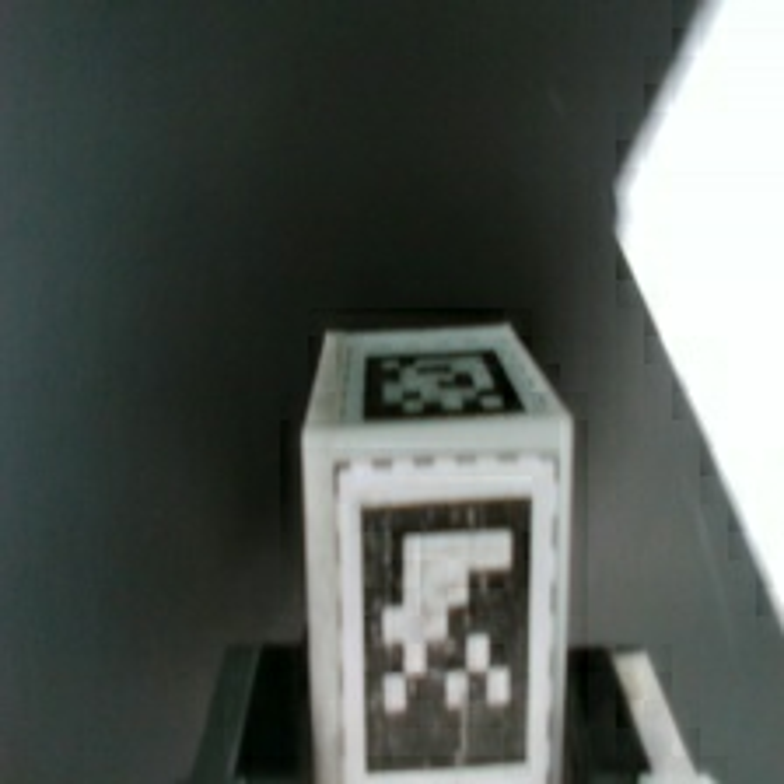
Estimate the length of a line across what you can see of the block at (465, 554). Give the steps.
Physical size ≈ 2.8 cm
Opposite edges: (306, 554), (565, 554)
Size in pixels = 565 - 306 = 259 px
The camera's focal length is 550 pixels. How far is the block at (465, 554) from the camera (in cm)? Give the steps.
Depth = focal length * physical size / size in pixels = 550 * 2.8 / 259 = 5.9 cm
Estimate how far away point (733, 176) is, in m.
0.100
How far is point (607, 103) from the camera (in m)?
0.094
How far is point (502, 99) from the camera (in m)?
0.091
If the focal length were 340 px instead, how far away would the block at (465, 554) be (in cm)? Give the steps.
Depth = focal length * physical size / size in pixels = 340 * 2.8 / 259 = 3.7 cm
